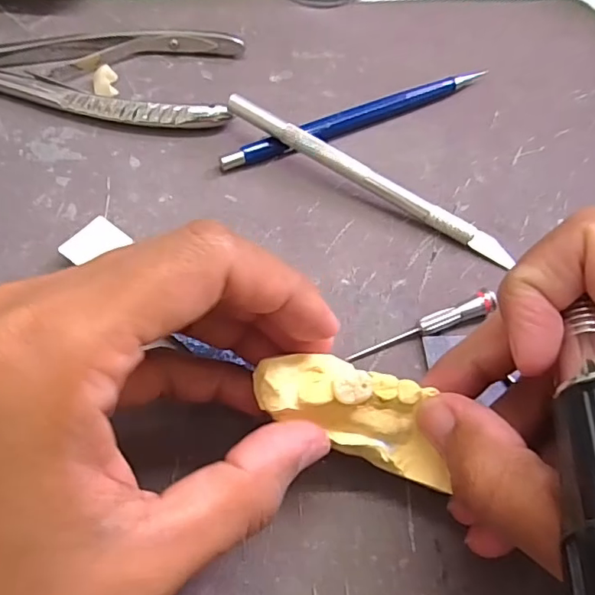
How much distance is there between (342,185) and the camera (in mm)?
224

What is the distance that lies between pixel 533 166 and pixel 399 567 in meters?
0.178

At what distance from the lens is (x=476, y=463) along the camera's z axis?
12.5 cm

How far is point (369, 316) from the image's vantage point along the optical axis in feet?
0.633

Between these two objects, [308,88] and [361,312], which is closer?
[361,312]

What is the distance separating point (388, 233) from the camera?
8.38 inches

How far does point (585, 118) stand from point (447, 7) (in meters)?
0.107

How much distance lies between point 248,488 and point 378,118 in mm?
178

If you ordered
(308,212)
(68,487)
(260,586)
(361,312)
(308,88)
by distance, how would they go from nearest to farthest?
1. (68,487)
2. (260,586)
3. (361,312)
4. (308,212)
5. (308,88)

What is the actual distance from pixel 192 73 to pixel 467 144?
0.133m

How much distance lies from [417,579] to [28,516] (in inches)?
4.26

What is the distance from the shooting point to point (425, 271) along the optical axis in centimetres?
20.5

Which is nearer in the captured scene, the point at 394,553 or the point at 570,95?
the point at 394,553

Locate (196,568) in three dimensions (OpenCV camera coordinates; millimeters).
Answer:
(-22, 60, 116)

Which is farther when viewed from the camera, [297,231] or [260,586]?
[297,231]

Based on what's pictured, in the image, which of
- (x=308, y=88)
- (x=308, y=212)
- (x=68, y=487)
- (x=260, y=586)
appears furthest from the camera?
(x=308, y=88)

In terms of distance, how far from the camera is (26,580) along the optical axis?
0.311 feet

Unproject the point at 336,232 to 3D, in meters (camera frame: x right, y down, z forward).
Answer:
(0.016, -0.026, 0.212)

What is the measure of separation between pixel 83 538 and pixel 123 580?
1.4cm

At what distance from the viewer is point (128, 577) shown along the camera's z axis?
0.107 meters

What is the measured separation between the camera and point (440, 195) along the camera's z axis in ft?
0.739

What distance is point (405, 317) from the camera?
193 mm

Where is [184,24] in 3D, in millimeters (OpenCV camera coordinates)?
(-57, -137, 259)
